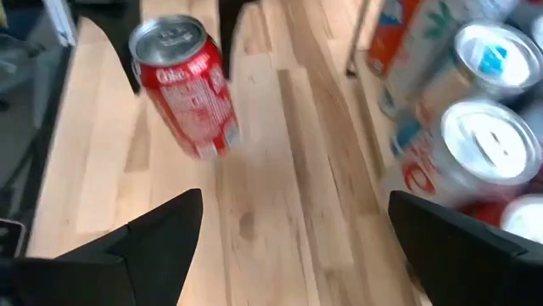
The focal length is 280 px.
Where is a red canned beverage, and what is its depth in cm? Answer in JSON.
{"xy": [178, 70], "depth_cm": 18.3}
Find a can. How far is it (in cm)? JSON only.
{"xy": [470, 160], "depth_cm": 15.9}
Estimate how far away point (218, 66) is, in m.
0.203
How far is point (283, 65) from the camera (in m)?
0.414
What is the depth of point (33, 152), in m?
0.360
